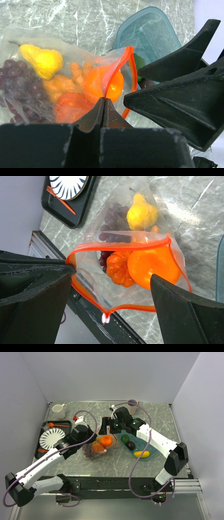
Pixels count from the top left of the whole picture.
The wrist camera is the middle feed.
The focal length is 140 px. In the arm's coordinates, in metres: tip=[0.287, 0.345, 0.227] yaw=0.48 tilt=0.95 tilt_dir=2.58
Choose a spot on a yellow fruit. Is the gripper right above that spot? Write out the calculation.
Yellow fruit: at (141, 214)
Going straight down, the gripper lands at: (141, 267)
Error right in the image ≈ -0.034 m
Error up in the image ≈ 0.098 m
Image right, in the arm's axes = (cos(yaw), sin(yaw)) = (cos(0.48), sin(0.48)) = (0.887, 0.462)
Image up, in the arm's axes = (-sin(yaw), cos(yaw)) = (-0.462, 0.887)
Move = error right × image right + error up × image up = -0.034 × (0.887, 0.462) + 0.098 × (-0.462, 0.887) = (-0.075, 0.071) m
Goal = tip + move = (0.287, 0.345) + (-0.075, 0.071) = (0.212, 0.416) m
Distance to move = √((-0.075)² + 0.071²) = 0.103 m
Lined up (within 0.02 m)? 0.103 ≥ 0.02, so no
